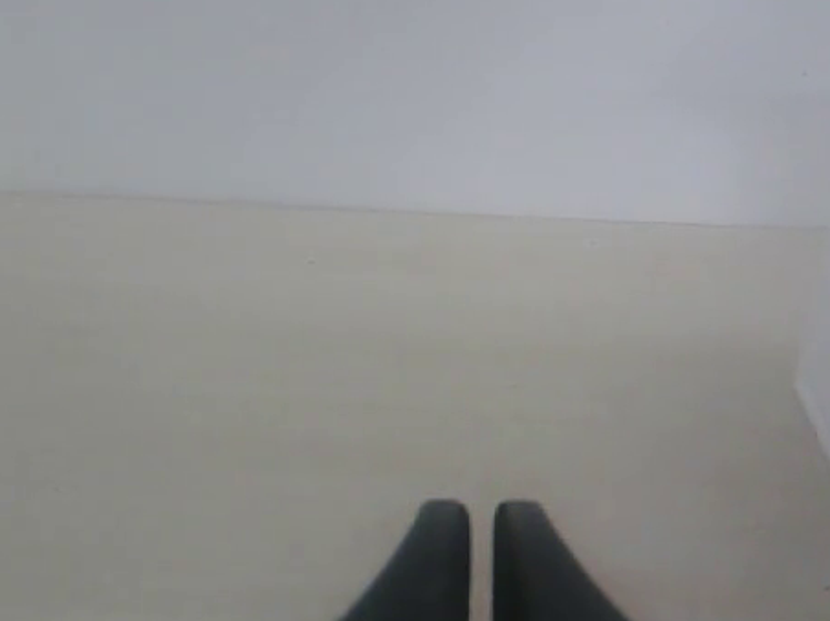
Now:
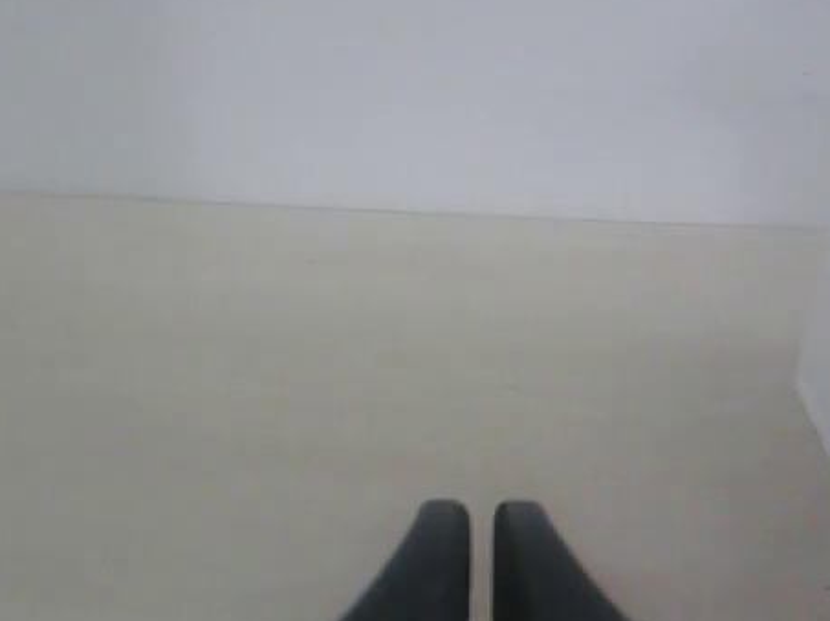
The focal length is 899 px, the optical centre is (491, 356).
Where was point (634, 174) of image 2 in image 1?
[634, 174]
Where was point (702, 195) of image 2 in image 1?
[702, 195]
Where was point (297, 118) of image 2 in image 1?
[297, 117]
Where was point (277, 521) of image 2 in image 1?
[274, 520]
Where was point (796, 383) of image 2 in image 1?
[794, 384]
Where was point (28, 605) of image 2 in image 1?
[25, 604]
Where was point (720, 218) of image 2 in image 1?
[720, 219]
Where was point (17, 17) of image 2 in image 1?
[17, 15]
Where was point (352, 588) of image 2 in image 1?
[349, 588]
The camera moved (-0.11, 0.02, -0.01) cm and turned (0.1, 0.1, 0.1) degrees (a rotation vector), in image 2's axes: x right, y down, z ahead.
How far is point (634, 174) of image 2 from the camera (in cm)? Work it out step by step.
Same point in image 1: (634, 174)
Lens distortion: small
Without the rotation = (634, 174) rotated by (-0.1, -0.1, -0.1) degrees = (632, 175)
Shift in x = 632 − 634 = -2 px, too small to triangulate
Depth ≈ 50.5 cm
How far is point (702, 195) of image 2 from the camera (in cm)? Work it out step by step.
Same point in image 1: (702, 195)
Lens distortion: small
Without the rotation = (702, 195) rotated by (-0.1, -0.1, -0.1) degrees = (700, 196)
Shift in x = 700 − 702 = -2 px, too small to triangulate
Depth ≈ 51.0 cm
